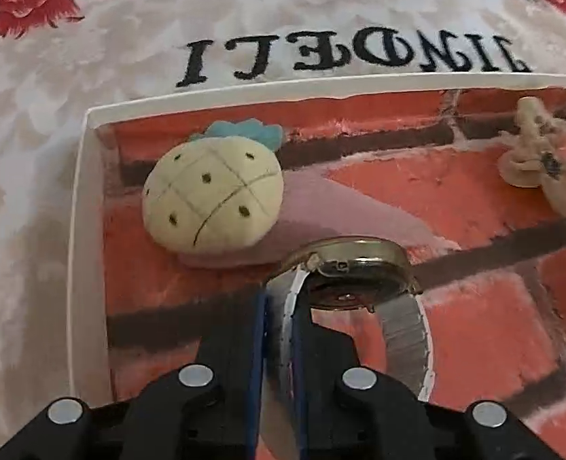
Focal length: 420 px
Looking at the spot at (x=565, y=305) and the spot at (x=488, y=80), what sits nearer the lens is the spot at (x=565, y=305).
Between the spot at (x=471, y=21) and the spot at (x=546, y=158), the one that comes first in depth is the spot at (x=546, y=158).
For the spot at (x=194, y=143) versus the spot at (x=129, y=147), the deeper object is the spot at (x=129, y=147).
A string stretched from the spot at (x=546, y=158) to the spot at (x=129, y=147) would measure 235 millimetres.
